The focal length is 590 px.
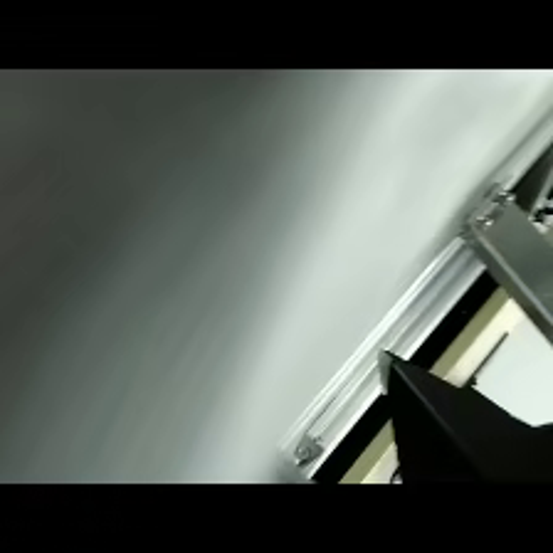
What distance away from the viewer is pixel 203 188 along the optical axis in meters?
0.176

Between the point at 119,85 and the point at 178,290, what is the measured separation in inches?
3.32

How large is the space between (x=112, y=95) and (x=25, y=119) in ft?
0.067

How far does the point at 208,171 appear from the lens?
0.173 meters

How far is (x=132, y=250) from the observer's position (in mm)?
169

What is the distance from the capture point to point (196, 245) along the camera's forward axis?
19.2 cm

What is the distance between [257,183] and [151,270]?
46mm

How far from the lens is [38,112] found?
0.119 m

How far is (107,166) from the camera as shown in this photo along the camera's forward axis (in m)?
0.142

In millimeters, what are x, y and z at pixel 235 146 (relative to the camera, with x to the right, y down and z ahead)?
(-7, -41, 175)

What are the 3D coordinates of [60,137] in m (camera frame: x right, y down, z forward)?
(-0.042, -0.032, 0.127)

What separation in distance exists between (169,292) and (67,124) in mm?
81

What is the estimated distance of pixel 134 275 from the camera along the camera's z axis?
177 millimetres

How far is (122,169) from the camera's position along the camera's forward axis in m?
0.146

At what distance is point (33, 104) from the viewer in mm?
117

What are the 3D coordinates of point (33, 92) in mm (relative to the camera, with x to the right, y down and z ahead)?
(-44, -38, 116)

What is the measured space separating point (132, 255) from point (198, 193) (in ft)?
0.088

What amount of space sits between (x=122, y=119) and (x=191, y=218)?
0.049m
